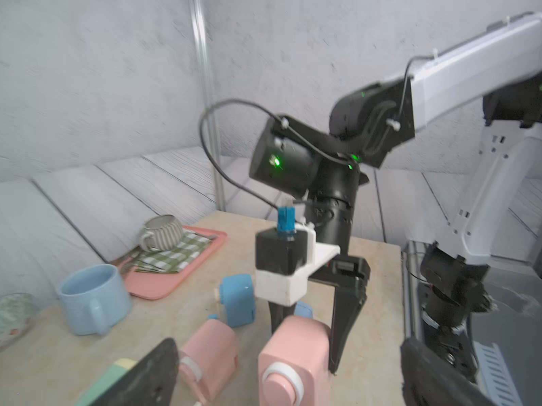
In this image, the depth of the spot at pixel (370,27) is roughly 570 millimeters.
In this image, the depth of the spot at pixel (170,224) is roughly 630 millimeters.
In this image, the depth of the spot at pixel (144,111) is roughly 667 millimeters.
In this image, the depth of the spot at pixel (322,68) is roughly 649 millimeters.
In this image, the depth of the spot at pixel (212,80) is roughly 814 millimeters.
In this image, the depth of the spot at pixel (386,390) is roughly 311 millimeters.
